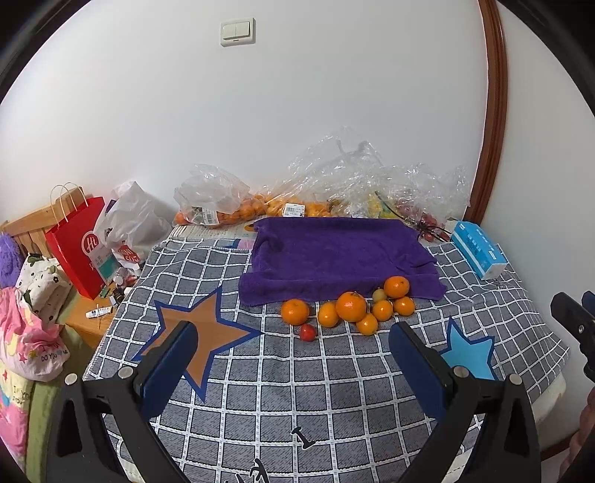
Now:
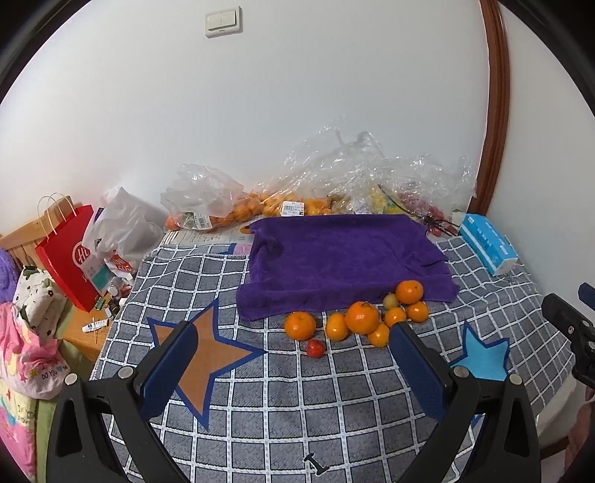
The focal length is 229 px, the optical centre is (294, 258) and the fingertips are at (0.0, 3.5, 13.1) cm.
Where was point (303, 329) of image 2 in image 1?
[297, 315]
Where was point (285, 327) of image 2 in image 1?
[281, 313]
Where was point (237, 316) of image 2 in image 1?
[238, 301]
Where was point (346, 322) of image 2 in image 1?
[337, 310]
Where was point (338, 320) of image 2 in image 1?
[330, 309]
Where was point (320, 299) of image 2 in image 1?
[316, 290]
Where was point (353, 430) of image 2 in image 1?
[339, 407]
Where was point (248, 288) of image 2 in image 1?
[250, 276]
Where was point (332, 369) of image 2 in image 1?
[322, 351]
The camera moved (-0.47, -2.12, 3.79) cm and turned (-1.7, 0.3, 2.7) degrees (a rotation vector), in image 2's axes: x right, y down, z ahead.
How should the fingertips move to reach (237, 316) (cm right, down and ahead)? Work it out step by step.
In image 1: (238, 301)
Lens distortion: too large to triangulate
Estimated depth ≈ 31.4 cm
Right of the camera ≈ -8.1 cm
Down from the camera ≈ 8.4 cm
From the fingertips = (right, down, depth) − fingertips = (-8.1, 8.4, 31.4) − (0.0, 3.5, 13.1) = (-8.1, 4.9, 18.3) cm
If I closed now, would that point be between the fingertips? no
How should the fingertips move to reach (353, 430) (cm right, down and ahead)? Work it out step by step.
In image 1: (339, 407)
Lens distortion: too large to triangulate
Estimated depth ≈ 19.5 cm
Right of the camera ≈ 6.6 cm
Down from the camera ≈ 19.0 cm
From the fingertips = (right, down, depth) − fingertips = (6.6, 19.0, 19.5) − (0.0, 3.5, 13.1) = (6.6, 15.5, 6.4) cm
If I closed now, would that point be between the fingertips? no
